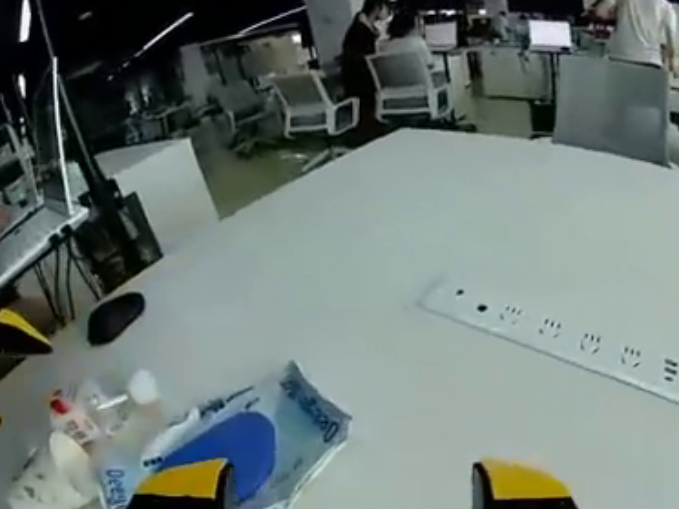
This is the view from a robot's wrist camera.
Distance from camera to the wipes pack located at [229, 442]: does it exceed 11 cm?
Yes
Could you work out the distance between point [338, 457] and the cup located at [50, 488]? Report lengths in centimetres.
~24.0 cm
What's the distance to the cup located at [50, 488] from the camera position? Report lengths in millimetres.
~196 mm
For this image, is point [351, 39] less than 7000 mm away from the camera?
Yes
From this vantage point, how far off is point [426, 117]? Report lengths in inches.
~104.2 in
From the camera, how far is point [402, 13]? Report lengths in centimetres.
~264.8 cm
